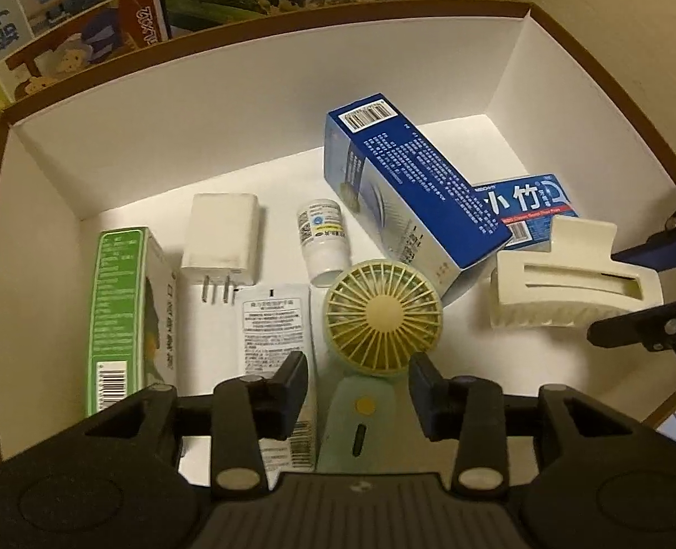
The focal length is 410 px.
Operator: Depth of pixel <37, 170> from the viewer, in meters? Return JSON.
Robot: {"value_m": 0.19}
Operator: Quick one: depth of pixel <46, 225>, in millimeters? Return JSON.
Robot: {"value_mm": 198}
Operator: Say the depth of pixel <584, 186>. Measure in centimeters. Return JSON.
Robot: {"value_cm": 25}
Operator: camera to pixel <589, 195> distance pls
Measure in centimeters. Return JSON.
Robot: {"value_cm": 24}
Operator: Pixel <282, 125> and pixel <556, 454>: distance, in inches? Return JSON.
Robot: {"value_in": 10}
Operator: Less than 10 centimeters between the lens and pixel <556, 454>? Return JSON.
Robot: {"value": true}
